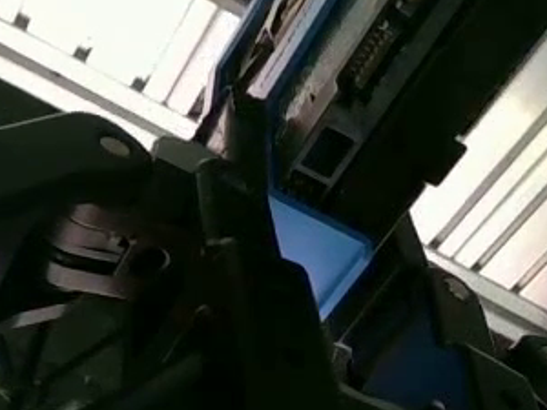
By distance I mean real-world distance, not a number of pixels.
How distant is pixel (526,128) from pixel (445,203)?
7.4 centimetres

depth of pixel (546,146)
49.1 centimetres

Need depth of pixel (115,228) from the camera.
10.9 centimetres

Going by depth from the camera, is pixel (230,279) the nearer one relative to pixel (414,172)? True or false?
true

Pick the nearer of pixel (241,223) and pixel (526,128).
pixel (241,223)

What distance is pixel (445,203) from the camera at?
51.1 centimetres

